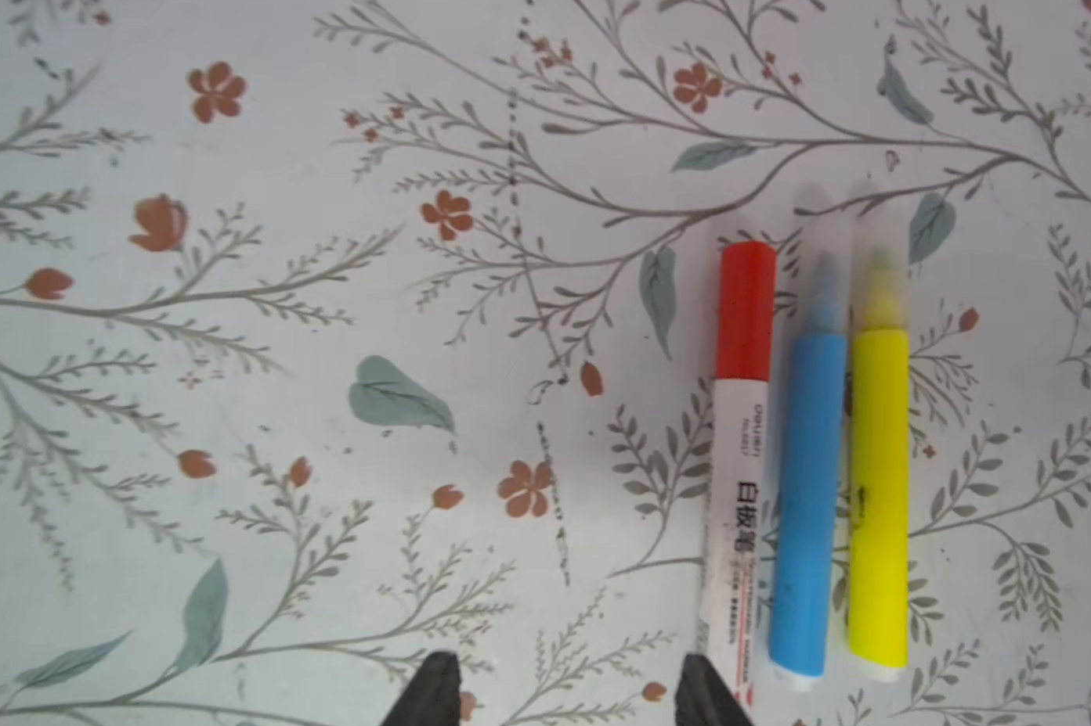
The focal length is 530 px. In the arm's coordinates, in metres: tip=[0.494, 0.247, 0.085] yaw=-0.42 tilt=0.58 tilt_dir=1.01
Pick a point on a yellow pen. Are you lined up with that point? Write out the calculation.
Yellow pen: at (878, 490)
Going straight down, the gripper lands at: (543, 590)
Error right in the picture ≈ 0.098 m
Error up in the picture ≈ 0.027 m
Picture right, in the arm's axes = (cos(yaw), sin(yaw)) = (cos(-0.42), sin(-0.42)) = (0.913, -0.408)
Picture up, in the arm's axes = (-sin(yaw), cos(yaw)) = (0.408, 0.913)
Move = error right × picture right + error up × picture up = 0.098 × (0.913, -0.408) + 0.027 × (0.408, 0.913) = (0.100, -0.015) m
Target = tip + move = (0.494, 0.247) + (0.100, -0.015) = (0.594, 0.232) m
Length of the move = √(0.100² + (-0.015)²) = 0.101 m
Lined up (within 0.02 m)? 0.101 ≥ 0.02, so no
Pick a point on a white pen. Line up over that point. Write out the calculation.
White pen: at (734, 498)
Going straight down, the gripper lands at: (543, 590)
Error right in the picture ≈ 0.055 m
Error up in the picture ≈ 0.026 m
Picture right, in the arm's axes = (cos(yaw), sin(yaw)) = (cos(-0.42), sin(-0.42)) = (0.913, -0.408)
Picture up, in the arm's axes = (-sin(yaw), cos(yaw)) = (0.408, 0.913)
Move = error right × picture right + error up × picture up = 0.055 × (0.913, -0.408) + 0.026 × (0.408, 0.913) = (0.061, 0.001) m
Target = tip + move = (0.494, 0.247) + (0.061, 0.001) = (0.555, 0.248) m
Length of the move = √(0.061² + 0.001²) = 0.061 m
Lined up before the move (within 0.02 m)? 0.061 ≥ 0.02, so no
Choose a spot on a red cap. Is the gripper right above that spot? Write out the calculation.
Red cap: at (746, 310)
Going straight down, the gripper lands at: (543, 590)
Error right in the picture ≈ 0.058 m
Error up in the picture ≈ 0.077 m
Picture right, in the arm's axes = (cos(yaw), sin(yaw)) = (cos(-0.42), sin(-0.42)) = (0.913, -0.408)
Picture up, in the arm's axes = (-sin(yaw), cos(yaw)) = (0.408, 0.913)
Move = error right × picture right + error up × picture up = 0.058 × (0.913, -0.408) + 0.077 × (0.408, 0.913) = (0.084, 0.047) m
Target = tip + move = (0.494, 0.247) + (0.084, 0.047) = (0.578, 0.294) m
Length of the move = √(0.084² + 0.047²) = 0.096 m
Lined up (within 0.02 m)? 0.096 ≥ 0.02, so no
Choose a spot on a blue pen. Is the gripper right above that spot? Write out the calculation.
Blue pen: at (808, 498)
Going straight down, the gripper lands at: (543, 590)
Error right in the picture ≈ 0.077 m
Error up in the picture ≈ 0.026 m
Picture right, in the arm's axes = (cos(yaw), sin(yaw)) = (cos(-0.42), sin(-0.42)) = (0.913, -0.408)
Picture up, in the arm's axes = (-sin(yaw), cos(yaw)) = (0.408, 0.913)
Move = error right × picture right + error up × picture up = 0.077 × (0.913, -0.408) + 0.026 × (0.408, 0.913) = (0.081, -0.008) m
Target = tip + move = (0.494, 0.247) + (0.081, -0.008) = (0.575, 0.239) m
Length of the move = √(0.081² + (-0.008)²) = 0.081 m
Lined up (within 0.02 m)? 0.081 ≥ 0.02, so no
